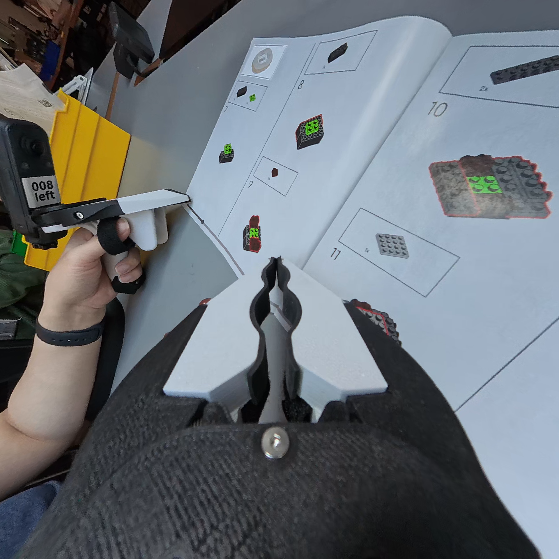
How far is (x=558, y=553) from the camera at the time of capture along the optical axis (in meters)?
0.076

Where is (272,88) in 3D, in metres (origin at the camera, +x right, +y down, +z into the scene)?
(-0.006, -0.161, 0.198)

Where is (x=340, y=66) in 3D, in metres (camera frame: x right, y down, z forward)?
(0.040, -0.140, 0.154)

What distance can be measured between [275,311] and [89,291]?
23.9 centimetres

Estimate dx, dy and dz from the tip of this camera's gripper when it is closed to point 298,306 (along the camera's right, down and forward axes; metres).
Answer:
(0.009, 0.024, -0.058)

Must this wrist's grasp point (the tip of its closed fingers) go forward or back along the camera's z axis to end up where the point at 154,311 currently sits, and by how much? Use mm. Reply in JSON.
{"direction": "forward", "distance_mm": 134}

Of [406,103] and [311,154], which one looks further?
[311,154]

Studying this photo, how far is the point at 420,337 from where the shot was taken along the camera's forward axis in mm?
108

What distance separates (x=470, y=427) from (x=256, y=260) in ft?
0.490

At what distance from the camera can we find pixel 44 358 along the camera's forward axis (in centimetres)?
28.8

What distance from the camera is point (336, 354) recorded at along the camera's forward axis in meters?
0.074

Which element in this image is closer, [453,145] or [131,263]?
[453,145]

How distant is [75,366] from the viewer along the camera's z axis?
0.303 meters

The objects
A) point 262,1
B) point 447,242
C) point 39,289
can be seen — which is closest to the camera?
point 447,242

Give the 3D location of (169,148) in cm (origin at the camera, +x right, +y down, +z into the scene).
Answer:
(-15.2, -18.0, 32.2)

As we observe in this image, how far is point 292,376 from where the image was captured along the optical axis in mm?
75

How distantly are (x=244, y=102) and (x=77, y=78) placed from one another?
1.071 m

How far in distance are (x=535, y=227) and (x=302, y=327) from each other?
0.096 metres

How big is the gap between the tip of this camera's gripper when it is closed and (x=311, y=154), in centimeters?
7.6

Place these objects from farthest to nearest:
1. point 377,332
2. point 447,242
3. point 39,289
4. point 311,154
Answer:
point 39,289
point 311,154
point 447,242
point 377,332

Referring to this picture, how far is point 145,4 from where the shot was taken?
2469mm

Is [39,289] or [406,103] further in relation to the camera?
[39,289]

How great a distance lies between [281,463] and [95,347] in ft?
1.218

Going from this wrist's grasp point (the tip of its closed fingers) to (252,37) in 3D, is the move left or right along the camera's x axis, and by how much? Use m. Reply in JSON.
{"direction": "left", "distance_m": 0.024}

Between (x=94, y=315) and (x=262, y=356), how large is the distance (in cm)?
32.0

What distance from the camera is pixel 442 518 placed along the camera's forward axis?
0.040 metres

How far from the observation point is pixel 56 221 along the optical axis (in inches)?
8.83
